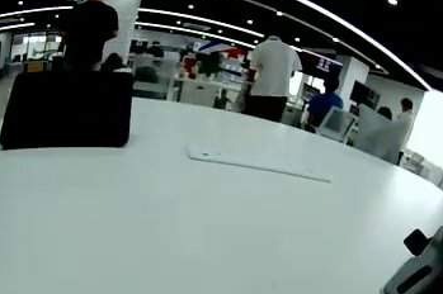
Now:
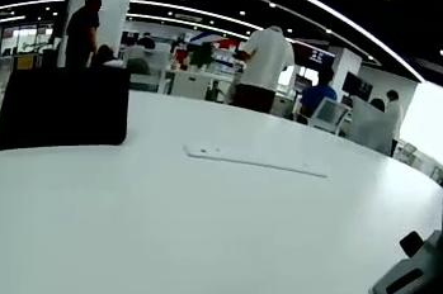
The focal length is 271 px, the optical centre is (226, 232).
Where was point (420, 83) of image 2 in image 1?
[427, 91]
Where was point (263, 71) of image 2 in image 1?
[271, 80]
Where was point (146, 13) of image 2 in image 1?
[155, 21]
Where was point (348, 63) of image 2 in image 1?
[355, 72]
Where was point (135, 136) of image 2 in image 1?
[138, 138]
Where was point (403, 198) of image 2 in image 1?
[411, 206]
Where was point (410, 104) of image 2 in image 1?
[418, 113]
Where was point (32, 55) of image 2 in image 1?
[42, 61]
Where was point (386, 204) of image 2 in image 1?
[394, 211]
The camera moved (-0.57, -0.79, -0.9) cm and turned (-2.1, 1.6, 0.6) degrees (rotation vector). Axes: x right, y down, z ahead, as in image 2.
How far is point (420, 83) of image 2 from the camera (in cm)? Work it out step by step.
Same point in image 1: (427, 91)
Lens distortion: too large to triangulate
Depth by eye ≈ 455.3 cm
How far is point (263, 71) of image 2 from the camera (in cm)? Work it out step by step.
Same point in image 1: (271, 80)
Lens distortion: too large to triangulate
Depth by eye ≈ 195.1 cm
